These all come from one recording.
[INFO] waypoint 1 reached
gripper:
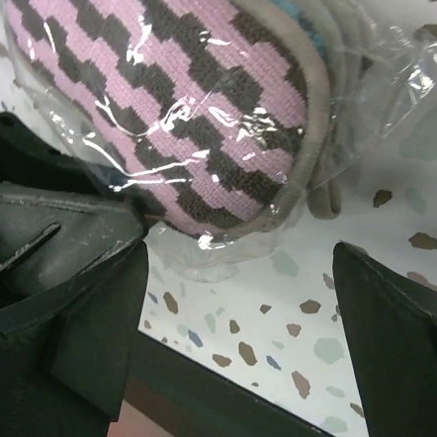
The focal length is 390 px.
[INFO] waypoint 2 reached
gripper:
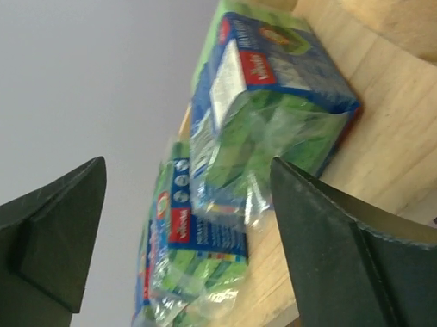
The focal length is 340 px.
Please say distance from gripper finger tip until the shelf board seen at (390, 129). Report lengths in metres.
0.091 m
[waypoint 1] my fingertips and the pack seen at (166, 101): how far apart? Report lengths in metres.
0.062 m
